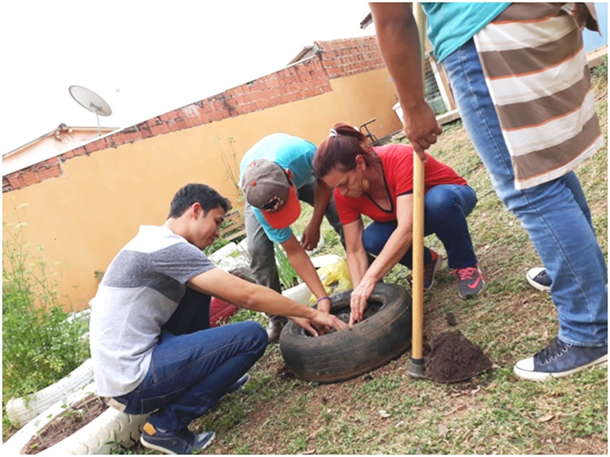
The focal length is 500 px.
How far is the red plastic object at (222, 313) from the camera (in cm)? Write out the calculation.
Edges: (213, 297), (213, 326)
Physical size ≈ 26.2 cm
Apparent size = 326 - 297 = 29 px
Depth = focal length × physical size / apparent size = 500 × 26.2 / 29 = 451.7 cm
